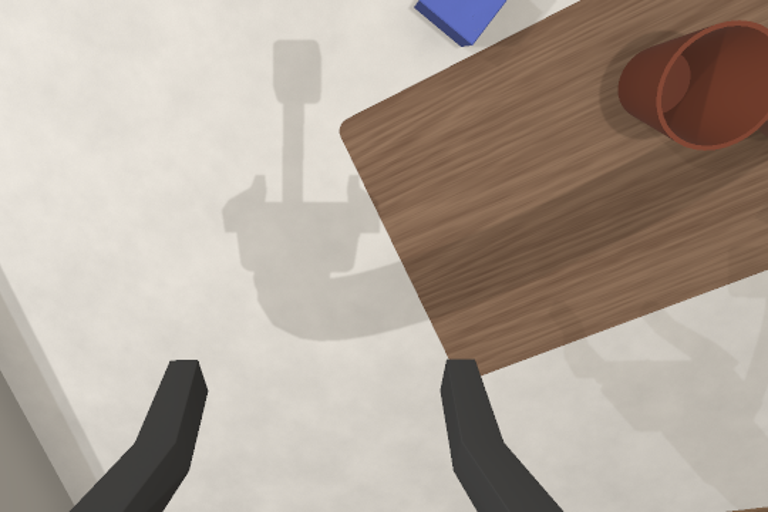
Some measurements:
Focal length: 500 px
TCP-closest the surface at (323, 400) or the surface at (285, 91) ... the surface at (285, 91)
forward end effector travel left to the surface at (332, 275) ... 0.257m
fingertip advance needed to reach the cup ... 0.284m
